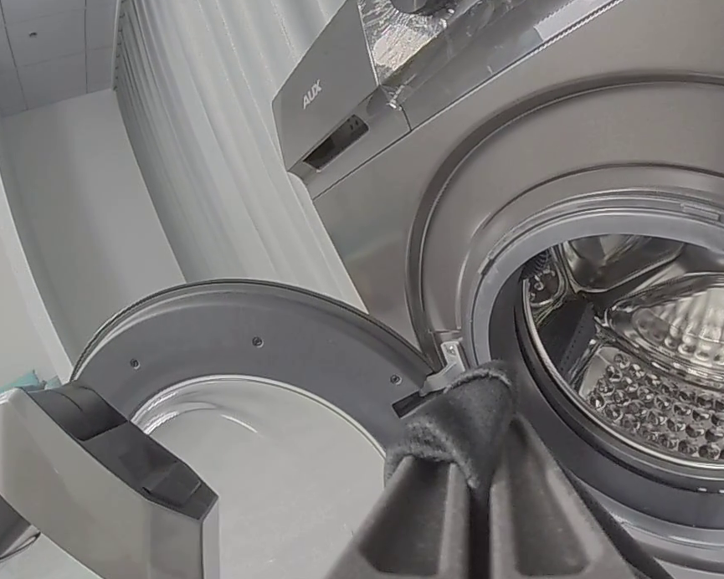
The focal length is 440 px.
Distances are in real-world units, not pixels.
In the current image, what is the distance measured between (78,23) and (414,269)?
3.898 meters

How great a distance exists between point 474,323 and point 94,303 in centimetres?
414.6

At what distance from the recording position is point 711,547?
0.280 m

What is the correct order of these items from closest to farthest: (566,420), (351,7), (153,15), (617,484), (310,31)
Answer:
1. (351,7)
2. (617,484)
3. (566,420)
4. (310,31)
5. (153,15)

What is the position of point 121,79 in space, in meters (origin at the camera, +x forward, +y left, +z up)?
(3.681, 2.381, 1.827)

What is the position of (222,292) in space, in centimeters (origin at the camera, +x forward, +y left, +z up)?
(42.2, 13.2, -0.6)

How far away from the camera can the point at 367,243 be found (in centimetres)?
44.2

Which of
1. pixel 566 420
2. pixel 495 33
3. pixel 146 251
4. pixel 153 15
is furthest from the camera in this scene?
pixel 146 251

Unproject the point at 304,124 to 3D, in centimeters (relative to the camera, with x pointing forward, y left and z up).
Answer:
(41.0, 6.1, 15.8)

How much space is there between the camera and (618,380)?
1.677 ft

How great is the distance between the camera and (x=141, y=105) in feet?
10.660

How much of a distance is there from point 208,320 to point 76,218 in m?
4.159

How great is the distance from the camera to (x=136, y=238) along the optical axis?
392.5cm

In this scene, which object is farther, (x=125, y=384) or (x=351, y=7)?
(x=125, y=384)

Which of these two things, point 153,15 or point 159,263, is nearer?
point 153,15

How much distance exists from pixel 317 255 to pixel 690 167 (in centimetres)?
155.7

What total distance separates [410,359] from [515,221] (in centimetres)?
19.0

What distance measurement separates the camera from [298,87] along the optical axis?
0.405 meters

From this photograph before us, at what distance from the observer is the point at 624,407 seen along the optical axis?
18.66 inches

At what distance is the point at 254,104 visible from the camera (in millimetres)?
1585

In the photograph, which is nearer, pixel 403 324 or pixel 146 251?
pixel 403 324

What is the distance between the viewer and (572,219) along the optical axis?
0.240 m

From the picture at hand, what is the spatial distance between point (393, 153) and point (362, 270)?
0.169m
